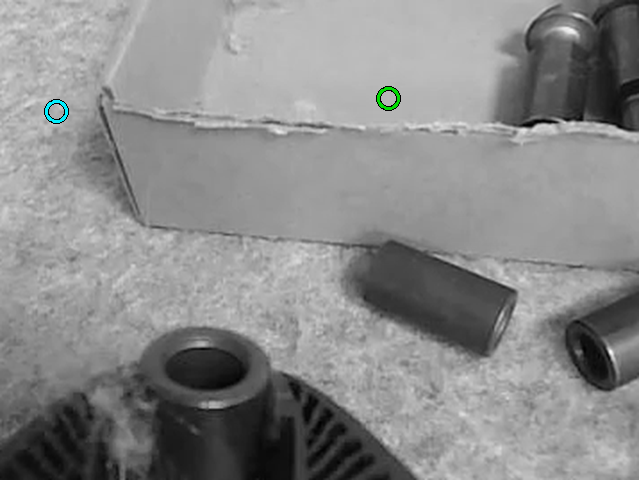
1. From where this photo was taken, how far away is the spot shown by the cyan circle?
0.267 metres
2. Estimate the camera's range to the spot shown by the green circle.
0.260 metres
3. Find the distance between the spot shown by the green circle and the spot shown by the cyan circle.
0.112 metres
